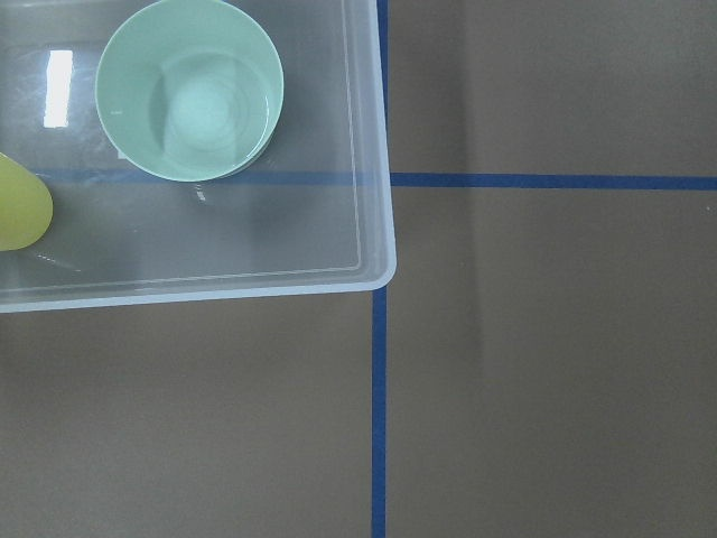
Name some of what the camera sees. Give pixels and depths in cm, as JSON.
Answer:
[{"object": "bowl", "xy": [189, 90], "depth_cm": 37.4}, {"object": "cup", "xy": [17, 202], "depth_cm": 32.4}]

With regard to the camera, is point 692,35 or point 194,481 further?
point 692,35

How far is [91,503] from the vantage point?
0.36 metres

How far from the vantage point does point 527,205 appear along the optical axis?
37.6 centimetres

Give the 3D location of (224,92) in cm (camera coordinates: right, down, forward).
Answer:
(-9.6, -12.9, 37.4)

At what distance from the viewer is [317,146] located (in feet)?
1.23

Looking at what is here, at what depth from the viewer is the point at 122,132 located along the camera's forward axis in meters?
0.34

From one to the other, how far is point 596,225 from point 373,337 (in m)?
0.18

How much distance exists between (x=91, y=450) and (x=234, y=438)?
9.9 cm

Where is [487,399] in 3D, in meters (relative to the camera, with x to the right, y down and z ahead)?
(0.091, 0.090, 0.369)

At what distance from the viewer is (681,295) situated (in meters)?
0.38

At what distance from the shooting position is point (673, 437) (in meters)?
0.37

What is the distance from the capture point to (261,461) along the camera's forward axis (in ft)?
1.19

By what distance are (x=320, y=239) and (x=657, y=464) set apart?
11.34 inches

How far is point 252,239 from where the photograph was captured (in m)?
0.37

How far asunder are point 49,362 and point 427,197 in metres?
0.29
